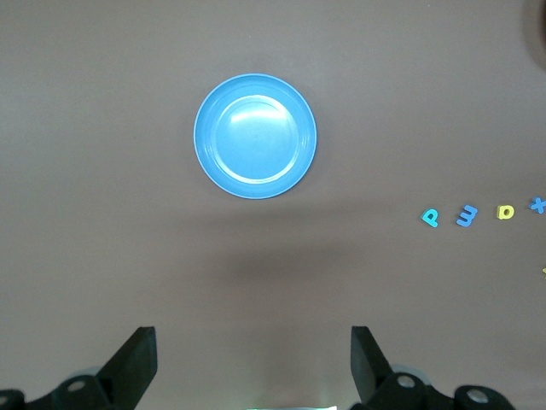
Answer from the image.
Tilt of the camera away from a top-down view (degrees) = 11 degrees
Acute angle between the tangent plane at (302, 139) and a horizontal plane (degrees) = 22 degrees
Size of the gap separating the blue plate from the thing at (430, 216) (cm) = 22 centimetres
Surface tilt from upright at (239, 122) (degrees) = 89 degrees
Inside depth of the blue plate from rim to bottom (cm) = 2 centimetres
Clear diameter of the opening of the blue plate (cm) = 18 centimetres
